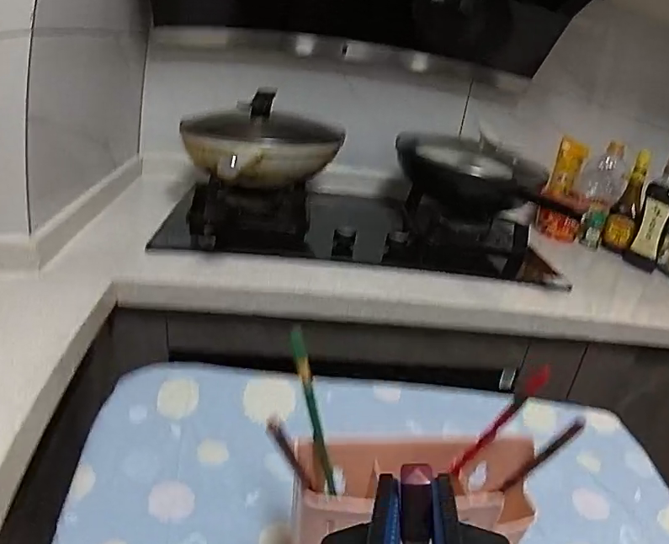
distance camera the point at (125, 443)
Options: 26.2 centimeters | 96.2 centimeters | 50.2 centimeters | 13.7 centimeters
50.2 centimeters
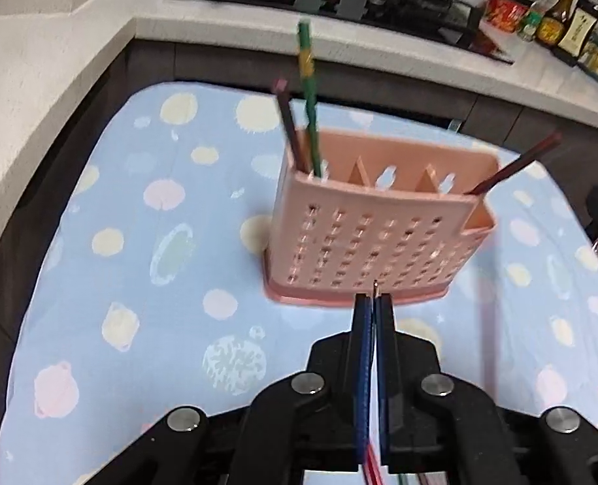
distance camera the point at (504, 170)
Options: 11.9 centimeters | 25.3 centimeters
25.3 centimeters
